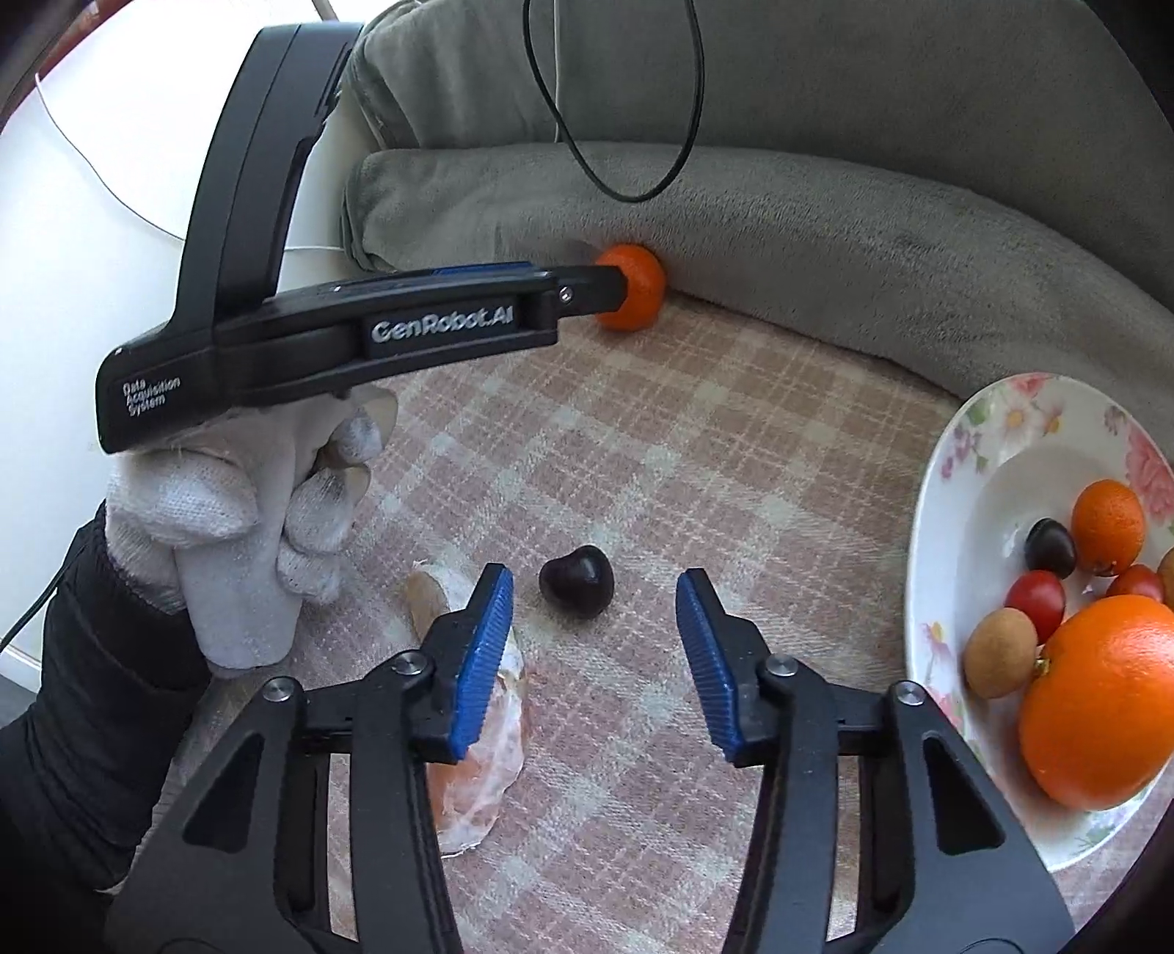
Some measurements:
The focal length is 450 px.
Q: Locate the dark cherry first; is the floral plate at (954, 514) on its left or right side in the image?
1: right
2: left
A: 1
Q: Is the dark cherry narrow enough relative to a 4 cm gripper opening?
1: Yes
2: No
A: 1
